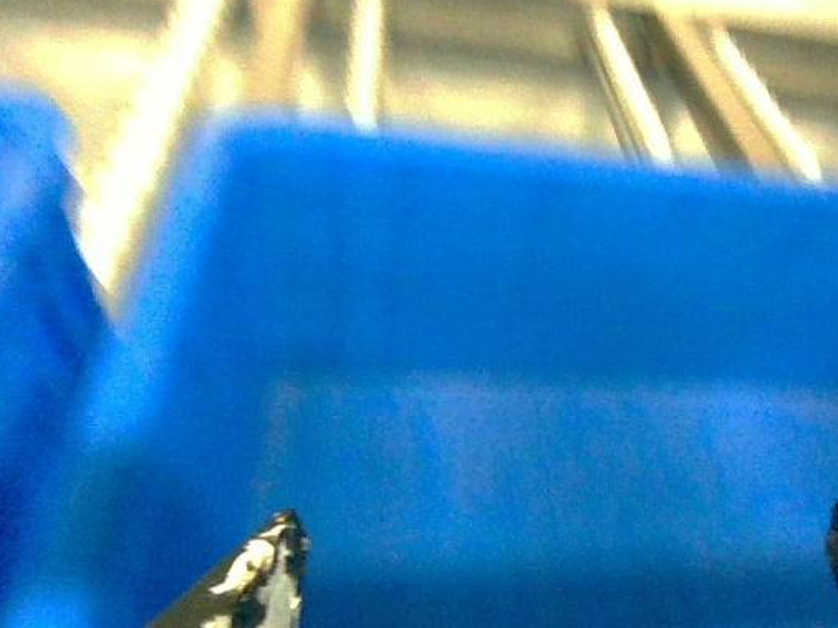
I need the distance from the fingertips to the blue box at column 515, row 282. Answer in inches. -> Distance is 9.8 inches.
